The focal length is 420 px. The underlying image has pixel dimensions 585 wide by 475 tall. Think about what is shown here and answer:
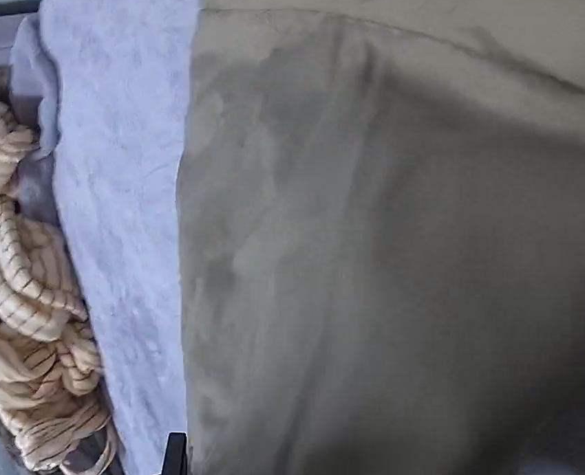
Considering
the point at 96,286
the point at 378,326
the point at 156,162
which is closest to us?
the point at 378,326

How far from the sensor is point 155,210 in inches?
8.30

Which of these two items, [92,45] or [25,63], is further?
[25,63]

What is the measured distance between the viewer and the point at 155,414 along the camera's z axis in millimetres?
270

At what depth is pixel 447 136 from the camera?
7.9 cm

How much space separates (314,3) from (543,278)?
0.287 feet

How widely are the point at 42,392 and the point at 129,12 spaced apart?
0.511 meters

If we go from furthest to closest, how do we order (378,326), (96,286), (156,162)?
(96,286), (156,162), (378,326)

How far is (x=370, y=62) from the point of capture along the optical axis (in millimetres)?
93

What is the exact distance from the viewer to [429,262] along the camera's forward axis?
71 millimetres

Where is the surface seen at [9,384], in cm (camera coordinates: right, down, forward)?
(-38.3, 18.7, 45.7)

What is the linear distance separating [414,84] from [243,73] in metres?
0.052

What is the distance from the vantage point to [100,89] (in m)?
0.258

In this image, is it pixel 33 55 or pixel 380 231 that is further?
pixel 33 55

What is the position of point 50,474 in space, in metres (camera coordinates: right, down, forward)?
(-0.362, 0.351, 0.489)

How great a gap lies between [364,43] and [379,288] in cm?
6.0

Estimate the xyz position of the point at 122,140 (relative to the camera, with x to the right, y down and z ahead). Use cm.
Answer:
(-9.7, -6.2, 23.6)

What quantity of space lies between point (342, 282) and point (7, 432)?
0.645m

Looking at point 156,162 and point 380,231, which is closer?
point 380,231

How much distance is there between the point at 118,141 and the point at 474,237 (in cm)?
22.9

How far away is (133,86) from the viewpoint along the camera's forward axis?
0.210 metres

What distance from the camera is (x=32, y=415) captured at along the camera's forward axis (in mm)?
459

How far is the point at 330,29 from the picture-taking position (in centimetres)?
10.1
